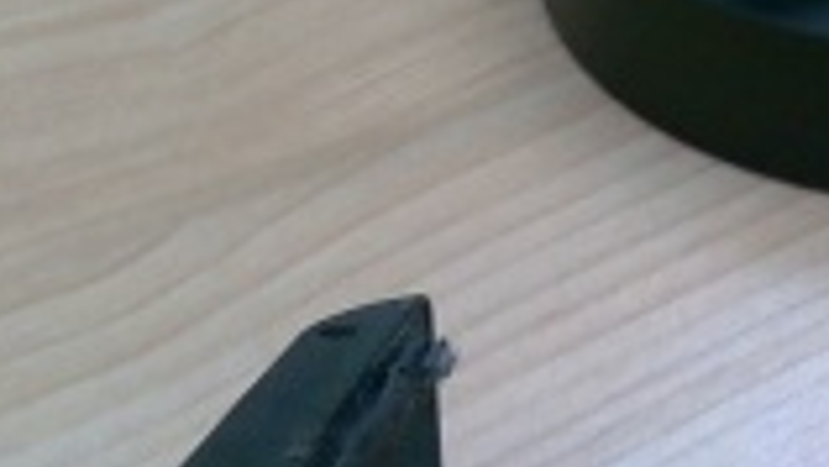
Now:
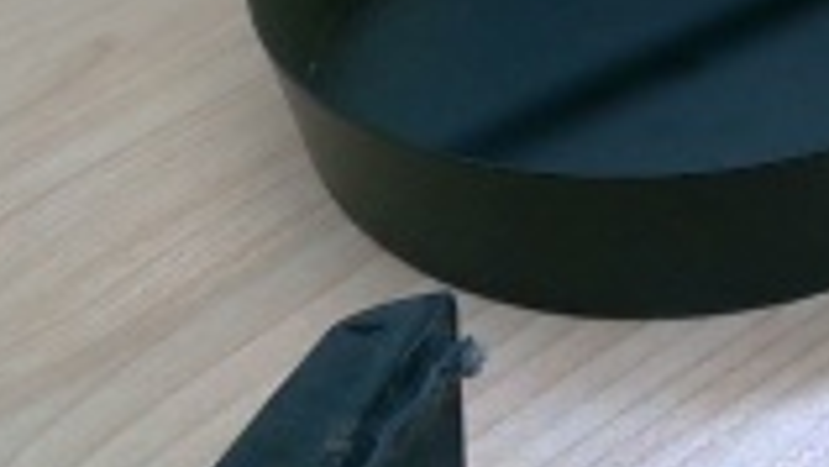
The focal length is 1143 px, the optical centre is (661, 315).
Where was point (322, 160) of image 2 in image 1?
[569, 1]
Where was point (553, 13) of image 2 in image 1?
out of view
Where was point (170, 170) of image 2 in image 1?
out of view
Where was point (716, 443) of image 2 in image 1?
out of view
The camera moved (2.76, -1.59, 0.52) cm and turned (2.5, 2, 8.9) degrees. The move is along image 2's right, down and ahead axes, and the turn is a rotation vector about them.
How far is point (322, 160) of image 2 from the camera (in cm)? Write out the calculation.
In image 1: (569, 1)
Lens distortion: small
With the camera's turn undone = (569, 1) rotated by (-2.5, -2, -8.9) degrees = (487, 74)
Disparity in x = 487 − 322 = 165 px
Pixels from centre = 487 − 661 = -174 px
Depth = (focal length × move right − pixels from centre × move ahead) ÷ disparity = (1143 × 2.76 − (-174) × 0.52) ÷ 165 = (3154.68 − (-90.48)) ÷ 165 = 3245.16 ÷ 165 = 19.7 cm
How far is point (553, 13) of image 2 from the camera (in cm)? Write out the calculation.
In image 1: out of view, so can't triangulate
Depth by eye ≈ 23.7 cm
